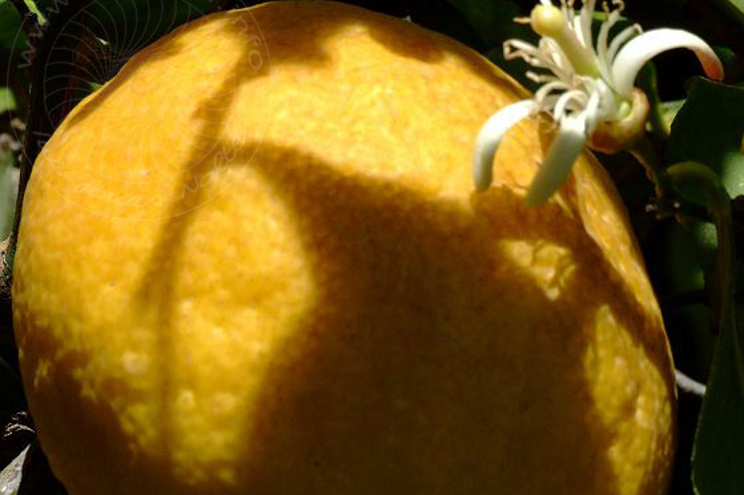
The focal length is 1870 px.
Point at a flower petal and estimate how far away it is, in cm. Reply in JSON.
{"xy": [656, 47], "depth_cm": 22.5}
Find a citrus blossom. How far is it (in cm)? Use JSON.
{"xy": [578, 80], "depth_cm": 22.7}
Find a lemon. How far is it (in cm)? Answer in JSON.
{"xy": [354, 365], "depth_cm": 21.3}
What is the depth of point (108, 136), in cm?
23.2
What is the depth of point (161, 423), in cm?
21.6
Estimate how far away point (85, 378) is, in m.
0.222
